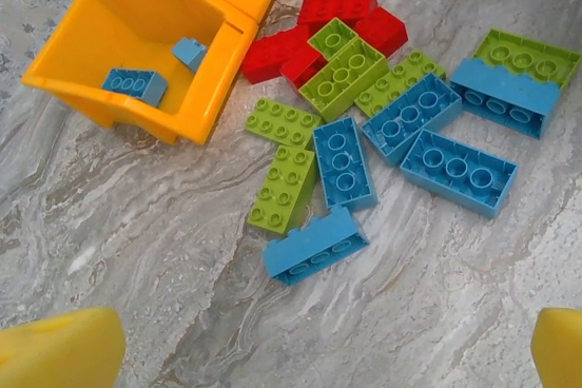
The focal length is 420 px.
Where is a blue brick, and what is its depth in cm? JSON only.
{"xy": [342, 162], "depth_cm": 29.4}
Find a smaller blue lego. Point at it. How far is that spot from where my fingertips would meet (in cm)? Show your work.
Where the fingertips would meet: pixel (326, 332), depth ≈ 9.3 cm
Smaller blue lego: pixel (431, 104), depth ≈ 29.0 cm
Ahead = object depth − fingertip depth = 29.0 − 9.3 = 19.7 cm
Right of the fingertips ≈ 7.7 cm
Down from the fingertips ≈ -8.5 cm
Total distance = √(ahead² + right² + down²) = √(19.7² + 7.7² + (-8.5)²) = 22.8 cm
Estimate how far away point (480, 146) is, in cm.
27.8
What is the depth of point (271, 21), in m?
0.398
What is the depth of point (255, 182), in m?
0.331
